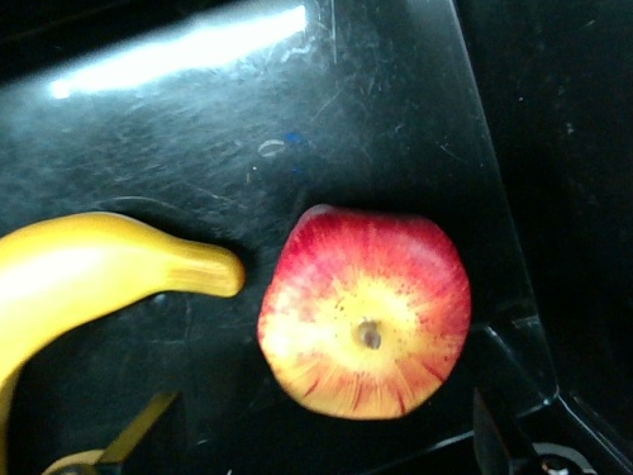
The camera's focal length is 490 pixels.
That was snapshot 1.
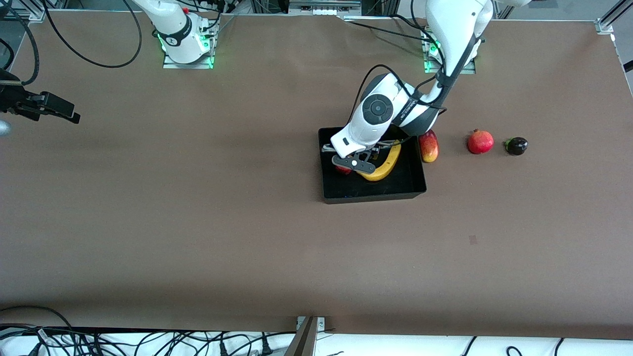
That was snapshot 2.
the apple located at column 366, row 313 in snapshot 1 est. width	0.061 m
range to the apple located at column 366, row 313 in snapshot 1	0.142 m
